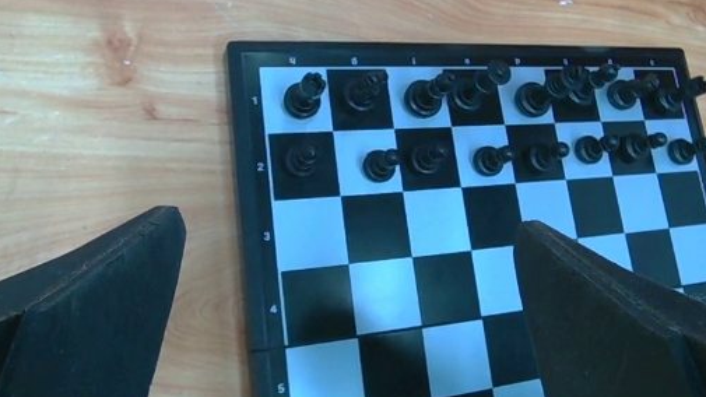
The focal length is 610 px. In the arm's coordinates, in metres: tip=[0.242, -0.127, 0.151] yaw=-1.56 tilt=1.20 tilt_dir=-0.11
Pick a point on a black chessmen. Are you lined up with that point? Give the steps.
Black chessmen: at (427, 92)
Going straight down, the gripper lands at: (262, 279)
Offset right in the picture ≈ 0.073 m
Offset up in the picture ≈ 0.093 m
Picture right, in the arm's axes = (cos(yaw), sin(yaw)) = (cos(-1.56), sin(-1.56)) = (0.011, -1.000)
Picture up, in the arm's axes = (-sin(yaw), cos(yaw)) = (1.000, 0.011)
Move = offset right · picture right + offset up · picture up = 0.073 · (0.011, -1.000) + 0.093 · (1.000, 0.011) = (0.094, -0.072) m
Target = tip + move = (0.242, -0.127) + (0.094, -0.072) = (0.336, -0.199) m
Distance to move = √(0.094² + (-0.072)²) = 0.118 m
Lined up (within 0.02 m)? 0.118 ≥ 0.02, so no
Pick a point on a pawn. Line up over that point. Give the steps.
Pawn: at (492, 155)
Going straight down, the gripper lands at: (262, 279)
Offset right in the picture ≈ 0.109 m
Offset up in the picture ≈ 0.065 m
Picture right, in the arm's axes = (cos(yaw), sin(yaw)) = (cos(-1.56), sin(-1.56)) = (0.011, -1.000)
Picture up, in the arm's axes = (-sin(yaw), cos(yaw)) = (1.000, 0.011)
Move = offset right · picture right + offset up · picture up = 0.109 · (0.011, -1.000) + 0.065 · (1.000, 0.011) = (0.066, -0.108) m
Target = tip + move = (0.242, -0.127) + (0.066, -0.108) = (0.308, -0.235) m
Distance to move = √(0.066² + (-0.108)²) = 0.127 m
Lined up already (within 0.02 m)? 0.127 ≥ 0.02, so no
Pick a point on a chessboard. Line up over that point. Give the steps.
Chessboard: at (414, 144)
Going straight down, the gripper lands at: (262, 279)
Offset right in the picture ≈ 0.071 m
Offset up in the picture ≈ 0.069 m
Picture right, in the arm's axes = (cos(yaw), sin(yaw)) = (cos(-1.56), sin(-1.56)) = (0.011, -1.000)
Picture up, in the arm's axes = (-sin(yaw), cos(yaw)) = (1.000, 0.011)
Move = offset right · picture right + offset up · picture up = 0.071 · (0.011, -1.000) + 0.069 · (1.000, 0.011) = (0.070, -0.070) m
Target = tip + move = (0.242, -0.127) + (0.070, -0.070) = (0.312, -0.197) m
Distance to move = √(0.070² + (-0.070)²) = 0.099 m
Lined up already (within 0.02 m)? 0.099 ≥ 0.02, so no
